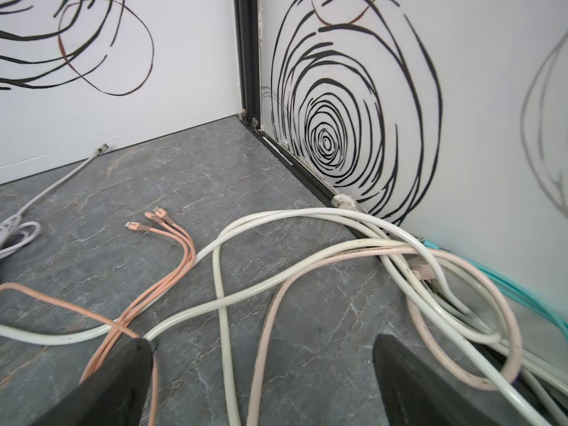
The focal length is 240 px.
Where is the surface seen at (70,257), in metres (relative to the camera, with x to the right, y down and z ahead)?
(-0.231, 0.045, 0.237)

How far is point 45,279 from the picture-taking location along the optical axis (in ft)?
0.720

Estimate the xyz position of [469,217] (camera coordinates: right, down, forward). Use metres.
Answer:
(0.167, 0.004, 0.234)

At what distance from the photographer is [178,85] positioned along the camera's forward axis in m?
0.403

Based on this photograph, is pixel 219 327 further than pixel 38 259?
No

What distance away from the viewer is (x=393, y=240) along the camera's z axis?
0.788 ft

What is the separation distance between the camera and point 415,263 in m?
0.235

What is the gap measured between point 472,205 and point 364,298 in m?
0.123

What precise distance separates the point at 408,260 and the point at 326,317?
3.83 inches

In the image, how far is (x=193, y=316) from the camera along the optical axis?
0.644 ft

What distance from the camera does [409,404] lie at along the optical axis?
0.079m

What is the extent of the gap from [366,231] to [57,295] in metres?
0.314

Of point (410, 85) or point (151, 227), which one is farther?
point (151, 227)

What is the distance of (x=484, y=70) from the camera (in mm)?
189

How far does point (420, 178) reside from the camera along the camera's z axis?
26.1 cm

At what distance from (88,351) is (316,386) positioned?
184 mm

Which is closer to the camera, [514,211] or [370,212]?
[514,211]
